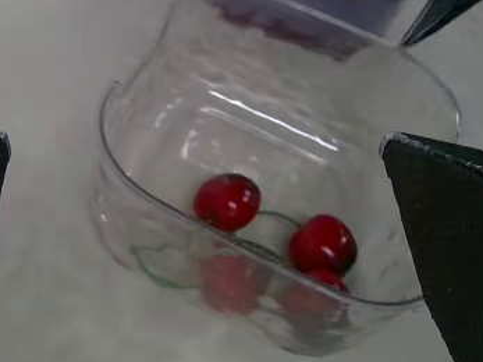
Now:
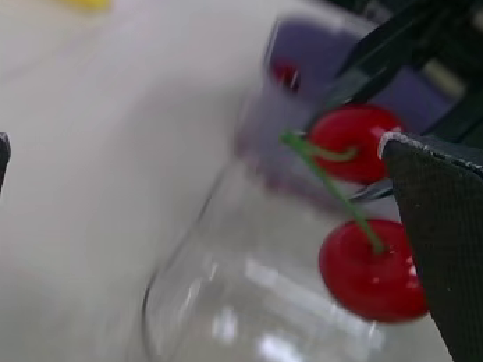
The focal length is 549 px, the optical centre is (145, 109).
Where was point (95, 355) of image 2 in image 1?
[75, 179]
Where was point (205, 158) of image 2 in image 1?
[169, 0]
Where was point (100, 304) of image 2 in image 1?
[76, 137]
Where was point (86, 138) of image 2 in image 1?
out of view
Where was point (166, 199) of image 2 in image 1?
[133, 41]
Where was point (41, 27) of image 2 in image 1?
out of view
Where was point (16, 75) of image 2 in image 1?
out of view
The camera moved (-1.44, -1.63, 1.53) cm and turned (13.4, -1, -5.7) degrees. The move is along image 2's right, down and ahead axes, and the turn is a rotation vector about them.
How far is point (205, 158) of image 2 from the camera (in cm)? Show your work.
Same point in image 1: (169, 0)
Lens distortion: small
Corrected for the turn = (169, 0) rotated by (-13.4, 1, 5.7) degrees = (182, 133)
Parallax in y = 133 − 158 = -25 px
Pixels from centre = 133 − 109 = 24 px
Depth = (focal length × move down − pixels from centre × move ahead) / parallax = (549 × (-1.63) − 24 × 1.53) / (-25) = (-894.87 − 36.72) / (-25) = -931.59 / (-25) = 37.3 cm
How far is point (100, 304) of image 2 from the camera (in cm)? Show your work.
Same point in image 1: (76, 137)
Lens distortion: small
Corrected for the turn = (76, 137) rotated by (-13.4, 1, 5.7) degrees = (74, 262)
Parallax in y = 262 − 304 = -42 px
Pixels from centre = 262 − 109 = 153 px
Depth = (focal length × move down − pixels from centre × move ahead) / parallax = (549 × (-1.63) − 153 × 1.53) / (-42) = (-894.87 − 234.09) / (-42) = -1128.96 / (-42) = 26.9 cm
